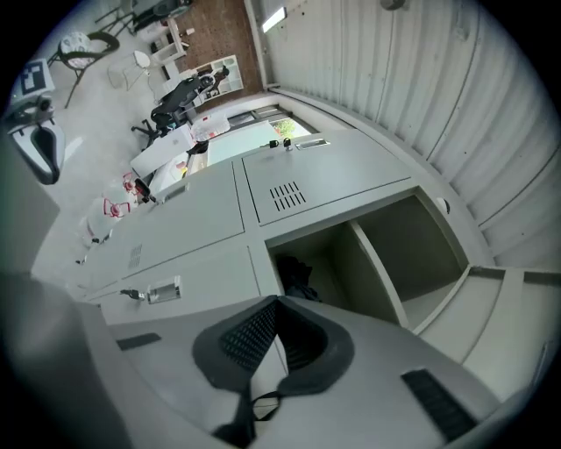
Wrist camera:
[request] What's the distance from my viewpoint to the surface at (173, 302)?
[reply] 187 millimeters
[request] Please tell me the depth of the open locker seen at (372, 267) as seen from the camera.
[reply] 233 millimeters
[request] What is the depth value of the umbrella seen at (298, 274)?
[reply] 318 millimeters
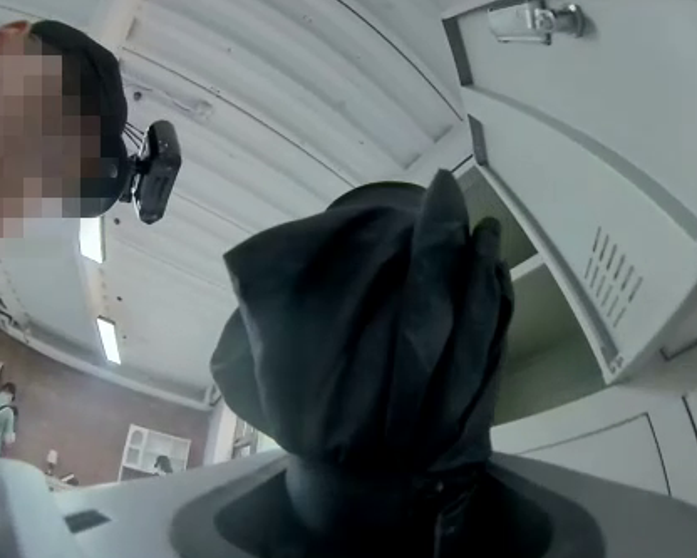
[request] What's the distance from my viewpoint to the surface at (558, 222)?
[reply] 202 millimeters
[request] Please tell me the depth of the surface at (374, 180) as seen from the camera.
[reply] 1562 millimeters
[request] What is the depth value of the surface at (290, 99)?
[reply] 1239 millimeters
